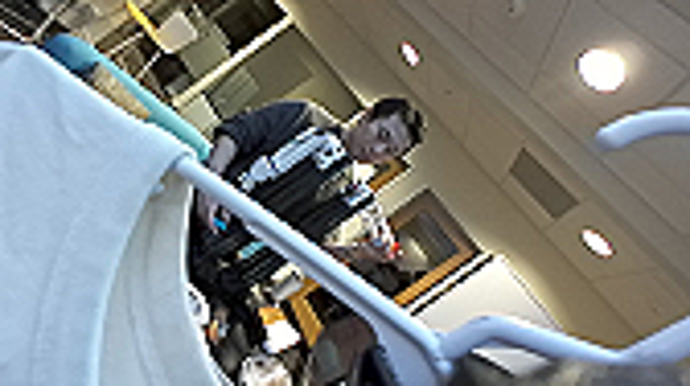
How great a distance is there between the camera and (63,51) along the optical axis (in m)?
1.436

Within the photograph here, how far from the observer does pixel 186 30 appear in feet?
10.462

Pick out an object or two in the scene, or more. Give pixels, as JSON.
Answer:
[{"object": "thin hook", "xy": [642, 125]}, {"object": "garment", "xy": [71, 227]}, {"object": "white hanger", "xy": [310, 260]}]

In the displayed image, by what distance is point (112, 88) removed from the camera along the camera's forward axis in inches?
61.73
